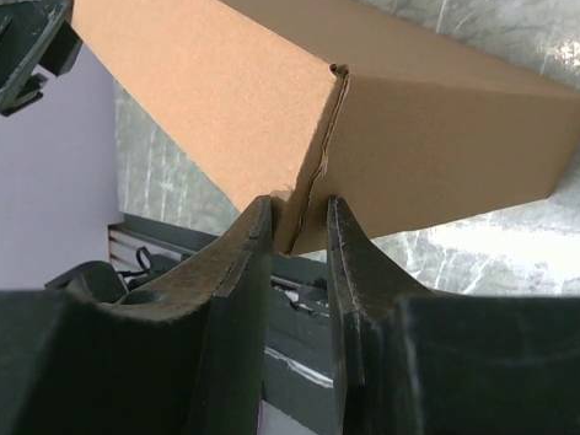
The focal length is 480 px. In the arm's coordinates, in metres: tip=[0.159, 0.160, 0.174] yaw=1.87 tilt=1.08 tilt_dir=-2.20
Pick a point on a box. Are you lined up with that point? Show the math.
Box: at (304, 96)
Going straight down, the gripper lands at: (551, 163)
Offset right in the picture ≈ 0.011 m, after correcting for the viewing angle (in raw pixels, the point is left of the landing spot)
Offset up in the picture ≈ 0.034 m
Picture right, in the arm's axes = (cos(yaw), sin(yaw)) = (cos(1.87), sin(1.87)) = (-0.295, 0.956)
Picture up, in the arm's axes = (-sin(yaw), cos(yaw)) = (-0.956, -0.295)
Move = offset right × picture right + offset up × picture up = 0.011 × (-0.295, 0.956) + 0.034 × (-0.956, -0.295) = (-0.036, 0.000) m
Goal = tip + move = (0.159, 0.160) + (-0.036, 0.000) = (0.123, 0.160) m
Distance to move = √((-0.036)² + 0.000²) = 0.036 m
Lined up (within 0.02 m)? 0.036 ≥ 0.02, so no
